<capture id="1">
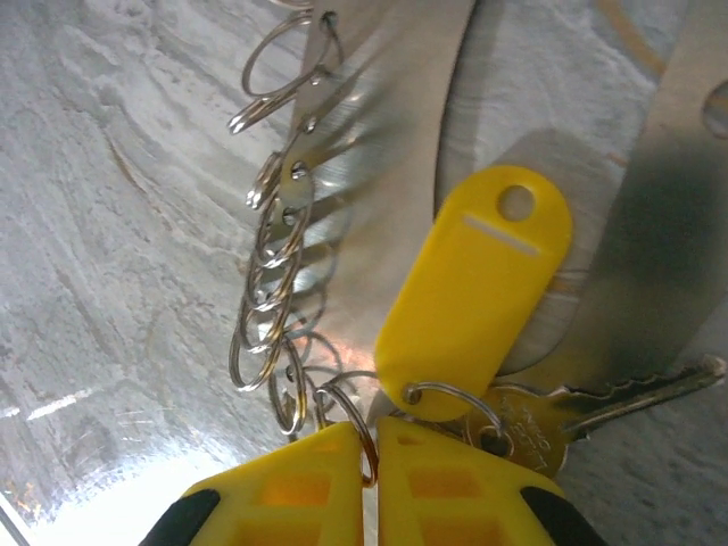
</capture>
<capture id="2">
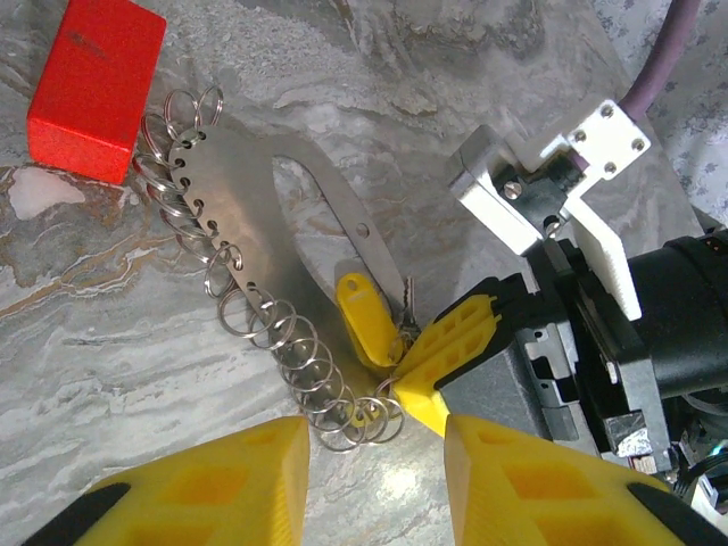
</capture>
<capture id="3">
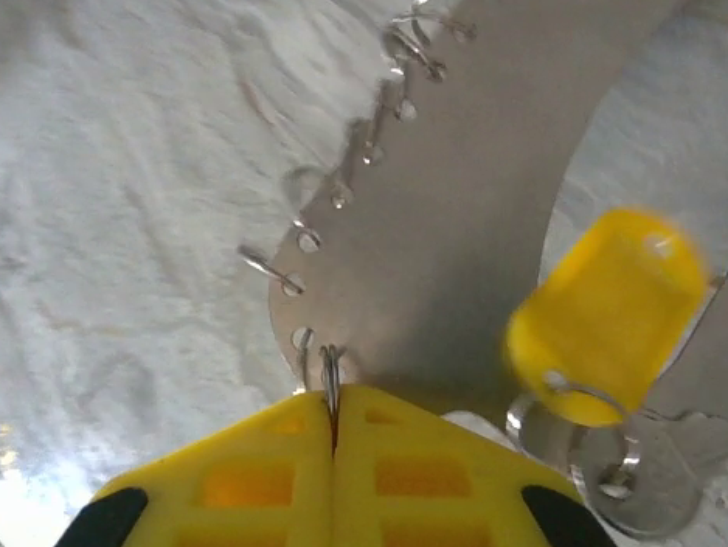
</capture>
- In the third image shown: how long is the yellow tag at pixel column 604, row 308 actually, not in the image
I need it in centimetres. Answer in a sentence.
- In real life, the yellow tag at pixel column 604, row 308 is about 4.4 cm long.
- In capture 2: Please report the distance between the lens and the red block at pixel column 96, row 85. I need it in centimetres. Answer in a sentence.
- Seen from the camera, the red block at pixel column 96, row 85 lies at a depth of 14.6 cm.
